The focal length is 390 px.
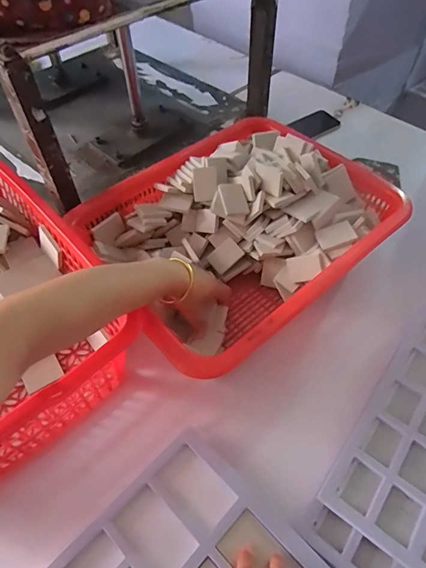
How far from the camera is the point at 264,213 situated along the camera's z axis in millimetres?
628

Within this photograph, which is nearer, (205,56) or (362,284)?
(362,284)

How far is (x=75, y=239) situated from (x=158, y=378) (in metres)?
0.248

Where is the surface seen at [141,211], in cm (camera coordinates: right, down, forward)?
(-11.7, -11.9, 64.5)

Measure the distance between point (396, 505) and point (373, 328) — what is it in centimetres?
25.4

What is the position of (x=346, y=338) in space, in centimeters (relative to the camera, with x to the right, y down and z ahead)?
(21.1, 8.7, 61.7)

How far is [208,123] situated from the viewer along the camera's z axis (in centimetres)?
87.2

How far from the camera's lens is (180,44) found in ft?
3.940

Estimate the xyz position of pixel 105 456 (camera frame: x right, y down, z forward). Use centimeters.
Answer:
(-14.2, 22.8, 51.7)

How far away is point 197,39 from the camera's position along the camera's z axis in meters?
1.195

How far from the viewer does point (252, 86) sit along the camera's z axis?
2.720 ft

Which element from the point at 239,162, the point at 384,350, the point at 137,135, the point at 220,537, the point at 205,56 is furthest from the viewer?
the point at 205,56

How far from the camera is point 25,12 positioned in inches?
18.38

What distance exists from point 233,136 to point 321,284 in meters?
0.350

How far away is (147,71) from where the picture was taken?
1002mm

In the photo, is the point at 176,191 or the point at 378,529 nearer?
the point at 378,529

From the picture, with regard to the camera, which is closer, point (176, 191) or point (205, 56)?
point (176, 191)

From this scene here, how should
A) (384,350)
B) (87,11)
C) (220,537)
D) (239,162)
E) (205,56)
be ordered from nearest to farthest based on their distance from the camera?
(220,537) < (87,11) < (384,350) < (239,162) < (205,56)

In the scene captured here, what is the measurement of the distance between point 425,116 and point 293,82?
2.045 ft

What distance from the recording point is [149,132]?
0.814 meters

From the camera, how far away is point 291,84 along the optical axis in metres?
1.048

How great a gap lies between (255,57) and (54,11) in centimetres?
42.5

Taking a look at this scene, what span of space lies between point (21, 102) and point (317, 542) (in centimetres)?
64.2
